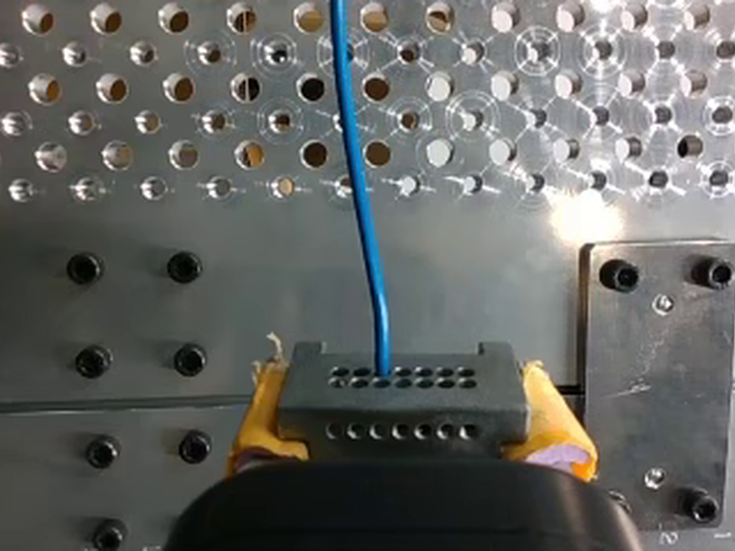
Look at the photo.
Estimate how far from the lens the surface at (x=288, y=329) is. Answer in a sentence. The estimated depth of the surface at (x=288, y=329) from the camera is 8.9 in.
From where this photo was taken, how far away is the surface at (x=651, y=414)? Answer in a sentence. The depth of the surface at (x=651, y=414) is 9.0 in.
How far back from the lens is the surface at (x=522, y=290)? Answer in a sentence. The surface at (x=522, y=290) is at a depth of 8.9 in.
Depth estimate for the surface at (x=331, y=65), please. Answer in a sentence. From where the picture was taken, the surface at (x=331, y=65) is about 8.4 in away.
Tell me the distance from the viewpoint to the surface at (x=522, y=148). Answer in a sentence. Looking through the camera, the surface at (x=522, y=148) is about 8.6 in away.
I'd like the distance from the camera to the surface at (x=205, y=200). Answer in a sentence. The surface at (x=205, y=200) sits 8.7 in from the camera.
